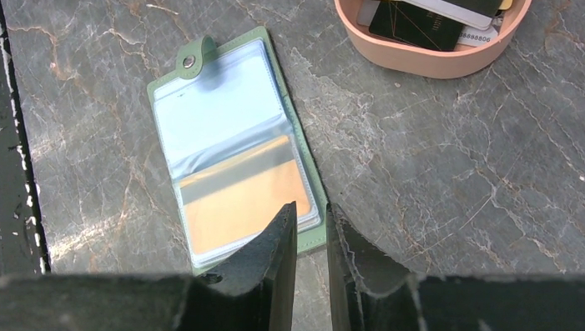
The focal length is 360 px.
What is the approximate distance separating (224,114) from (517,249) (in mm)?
200

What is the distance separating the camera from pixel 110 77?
0.305 m

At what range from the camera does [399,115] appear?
22.2 centimetres

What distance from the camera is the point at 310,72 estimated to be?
246mm

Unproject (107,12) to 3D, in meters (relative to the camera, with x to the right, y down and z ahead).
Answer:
(-0.157, -0.130, 0.316)

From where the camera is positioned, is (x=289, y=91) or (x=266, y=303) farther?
(x=289, y=91)

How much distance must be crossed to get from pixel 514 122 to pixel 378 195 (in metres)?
0.089

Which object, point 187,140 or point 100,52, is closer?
point 187,140

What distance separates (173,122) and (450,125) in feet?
0.619

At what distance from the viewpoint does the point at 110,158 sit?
0.960 feet

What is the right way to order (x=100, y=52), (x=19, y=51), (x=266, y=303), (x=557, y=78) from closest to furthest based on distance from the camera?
1. (x=266, y=303)
2. (x=557, y=78)
3. (x=100, y=52)
4. (x=19, y=51)

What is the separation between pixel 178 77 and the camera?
27.6 cm

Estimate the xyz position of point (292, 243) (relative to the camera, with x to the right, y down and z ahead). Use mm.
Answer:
(0, 23, 105)

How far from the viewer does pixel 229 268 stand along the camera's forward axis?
0.269 ft

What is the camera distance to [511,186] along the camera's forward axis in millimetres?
195

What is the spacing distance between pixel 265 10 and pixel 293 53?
1.67 inches

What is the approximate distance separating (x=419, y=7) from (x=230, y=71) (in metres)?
0.130

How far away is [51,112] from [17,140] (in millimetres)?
42

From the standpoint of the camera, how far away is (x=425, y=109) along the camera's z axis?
0.217m

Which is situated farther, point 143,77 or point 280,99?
point 143,77

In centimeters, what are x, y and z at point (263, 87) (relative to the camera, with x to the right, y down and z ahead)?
(-1.9, -5.2, 24.5)

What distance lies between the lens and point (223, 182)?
0.246 metres

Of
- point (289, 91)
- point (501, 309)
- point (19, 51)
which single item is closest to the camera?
point (501, 309)
